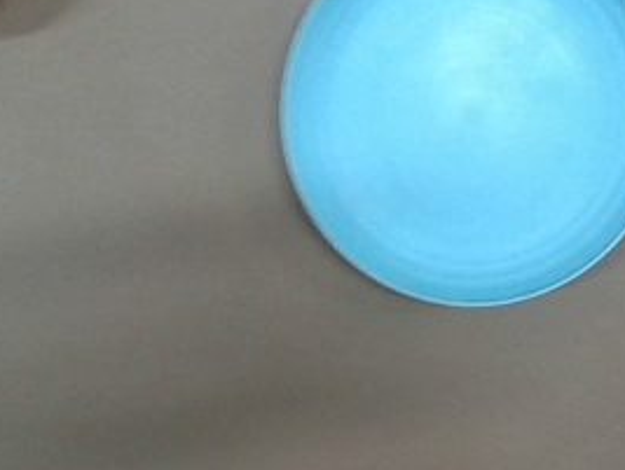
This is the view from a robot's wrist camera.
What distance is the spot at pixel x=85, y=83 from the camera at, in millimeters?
around 512 mm

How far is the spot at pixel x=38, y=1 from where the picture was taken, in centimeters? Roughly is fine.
around 51 cm

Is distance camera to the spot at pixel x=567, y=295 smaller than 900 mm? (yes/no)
yes

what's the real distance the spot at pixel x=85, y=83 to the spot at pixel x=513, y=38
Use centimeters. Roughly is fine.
around 23 cm

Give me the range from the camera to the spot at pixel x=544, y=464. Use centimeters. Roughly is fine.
around 52 cm

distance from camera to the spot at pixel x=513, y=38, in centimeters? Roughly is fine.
around 48 cm

